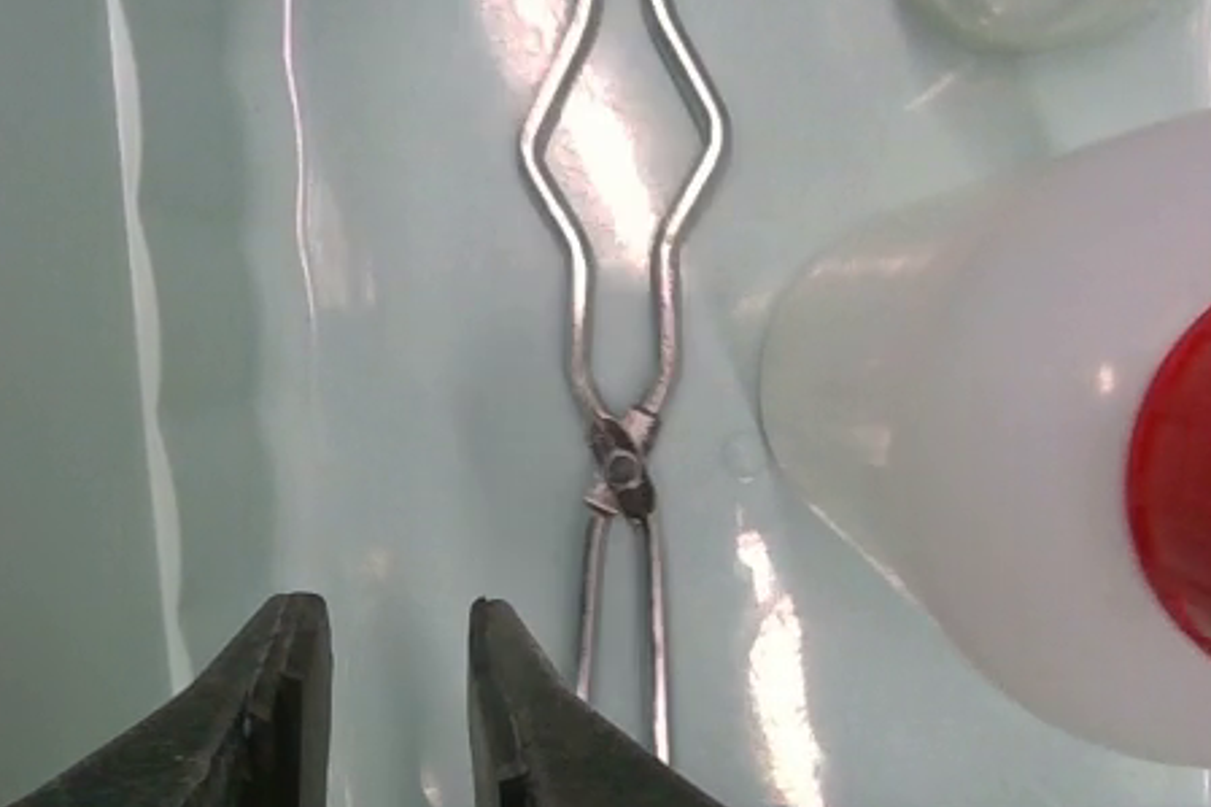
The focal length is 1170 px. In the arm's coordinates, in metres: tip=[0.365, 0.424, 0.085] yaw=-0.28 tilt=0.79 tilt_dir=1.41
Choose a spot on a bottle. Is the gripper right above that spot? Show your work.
Bottle: pixel (1166, 381)
Spot straight below the gripper: (451, 547)
Error right in the image ≈ 0.065 m
Error up in the image ≈ 0.031 m
Image right, in the arm's axes = (cos(yaw), sin(yaw)) = (cos(-0.28), sin(-0.28)) = (0.961, -0.276)
Image up, in the arm's axes = (-sin(yaw), cos(yaw)) = (0.276, 0.961)
Move = error right · image right + error up · image up = 0.065 · (0.961, -0.276) + 0.031 · (0.276, 0.961) = (0.071, 0.012) m
Goal = tip + move = (0.365, 0.424) + (0.071, 0.012) = (0.436, 0.436) m
Distance to move = √(0.071² + 0.012²) = 0.072 m
Lined up (within 0.02 m)? 0.072 ≥ 0.02, so no
